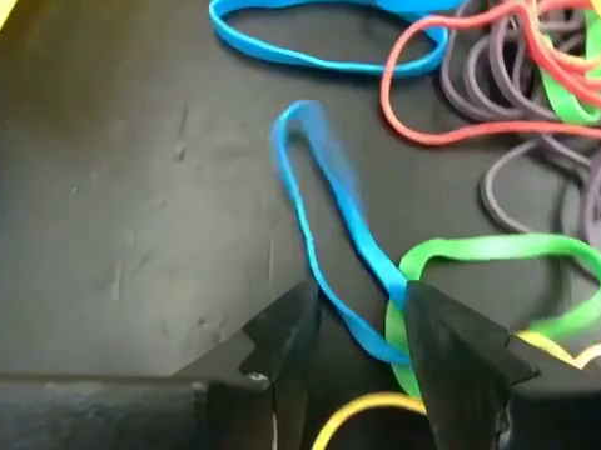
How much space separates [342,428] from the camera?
101mm

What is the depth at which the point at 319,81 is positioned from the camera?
0.421 feet

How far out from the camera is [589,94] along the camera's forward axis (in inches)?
4.58

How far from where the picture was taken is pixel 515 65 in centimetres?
12.4

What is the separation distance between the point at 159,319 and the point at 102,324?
14mm

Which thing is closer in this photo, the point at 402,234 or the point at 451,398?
the point at 451,398

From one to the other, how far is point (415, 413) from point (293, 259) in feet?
0.17

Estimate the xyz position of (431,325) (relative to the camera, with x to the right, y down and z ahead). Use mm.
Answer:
(26, 20, 79)

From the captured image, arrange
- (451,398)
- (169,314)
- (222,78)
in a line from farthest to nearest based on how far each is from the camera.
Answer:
(222,78) > (169,314) > (451,398)

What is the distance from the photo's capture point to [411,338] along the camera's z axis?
0.09m

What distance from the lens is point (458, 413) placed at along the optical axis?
6.5cm

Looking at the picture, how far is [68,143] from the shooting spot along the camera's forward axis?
117mm

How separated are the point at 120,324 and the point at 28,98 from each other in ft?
0.24

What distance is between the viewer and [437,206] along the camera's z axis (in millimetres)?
120

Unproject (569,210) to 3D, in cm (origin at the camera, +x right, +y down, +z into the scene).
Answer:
(8.3, -0.4, 12.2)

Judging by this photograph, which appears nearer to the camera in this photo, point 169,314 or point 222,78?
point 169,314

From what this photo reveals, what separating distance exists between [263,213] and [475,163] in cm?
6.7

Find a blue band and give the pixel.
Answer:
(328, 225)
